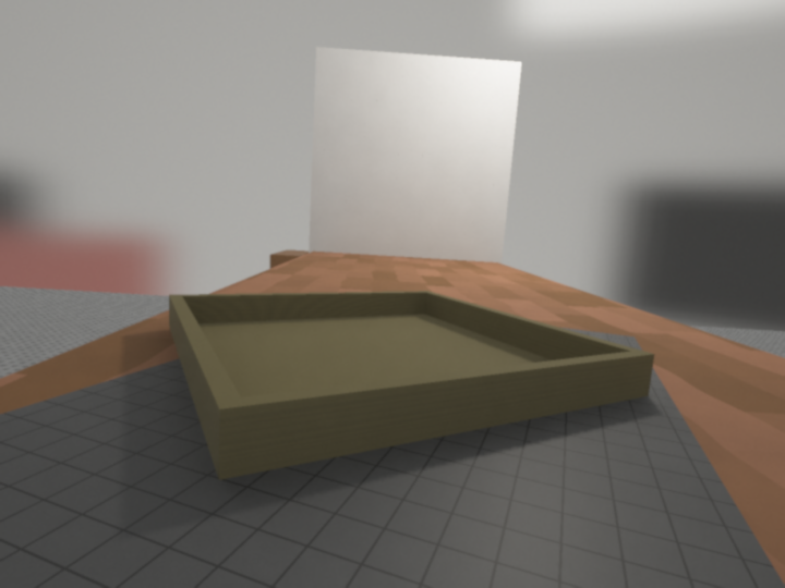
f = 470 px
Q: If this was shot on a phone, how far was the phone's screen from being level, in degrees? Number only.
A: 82
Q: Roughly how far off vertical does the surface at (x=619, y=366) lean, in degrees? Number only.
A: 0
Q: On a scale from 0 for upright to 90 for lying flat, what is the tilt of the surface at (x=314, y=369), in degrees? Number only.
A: 90
